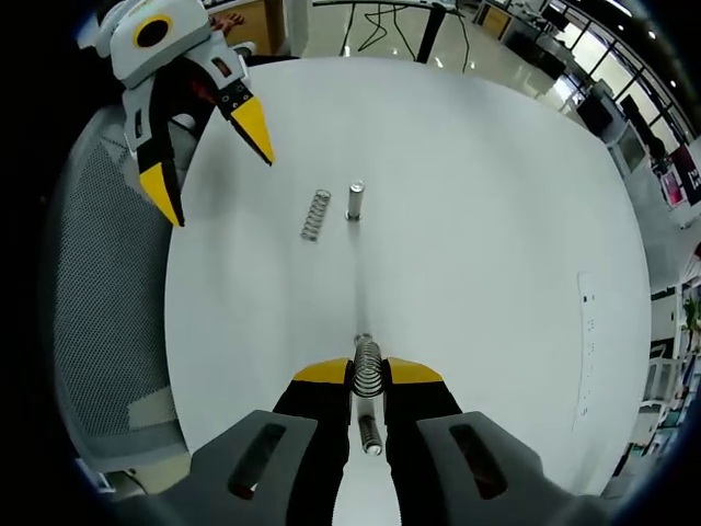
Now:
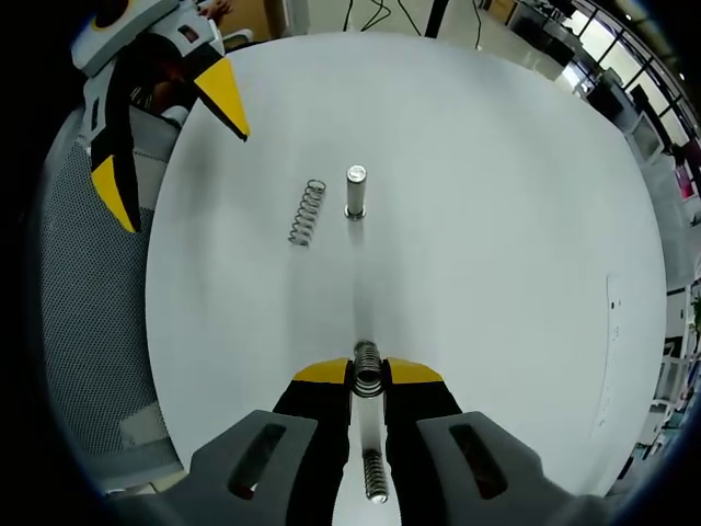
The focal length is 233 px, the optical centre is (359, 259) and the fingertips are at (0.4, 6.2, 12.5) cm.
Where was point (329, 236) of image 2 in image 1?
[333, 237]
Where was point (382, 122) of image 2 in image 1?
[378, 141]
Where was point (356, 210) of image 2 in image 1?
[355, 214]
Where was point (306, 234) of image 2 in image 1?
[314, 233]
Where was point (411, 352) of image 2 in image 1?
[406, 349]
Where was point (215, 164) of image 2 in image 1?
[232, 172]
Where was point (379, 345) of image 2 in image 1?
[376, 341]
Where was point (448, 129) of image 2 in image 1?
[434, 148]
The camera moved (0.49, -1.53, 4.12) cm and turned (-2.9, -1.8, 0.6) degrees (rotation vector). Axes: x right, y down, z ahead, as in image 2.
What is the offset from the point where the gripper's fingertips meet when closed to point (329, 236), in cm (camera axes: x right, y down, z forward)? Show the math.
Match in image 1: (333, 237)
Lens distortion: too large to triangulate
Estimated depth ≈ 17.6 cm
Right of the camera = (x - centre x) × depth / focal length = (329 - 359) × 17.6 / 233 = -2.3 cm
Down from the camera = (y - centre y) × depth / focal length = (236 - 259) × 17.6 / 233 = -1.7 cm
From the fingertips = (right, down, depth) - fingertips = (-2.3, -1.7, 17.6) - (0.4, 6.2, 12.5) = (-2.7, -7.9, 5.1) cm
Between the fingers? no
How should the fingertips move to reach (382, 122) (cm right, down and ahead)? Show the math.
Match in image 1: (378, 141)
Lens distortion: too large to triangulate
Estimated depth ≈ 20.3 cm
Right of the camera ≈ 2.3 cm
Down from the camera ≈ -13.7 cm
From the fingertips = (right, down, depth) - fingertips = (2.3, -13.7, 20.3) - (0.4, 6.2, 12.5) = (1.9, -19.9, 7.8) cm
Between the fingers? no
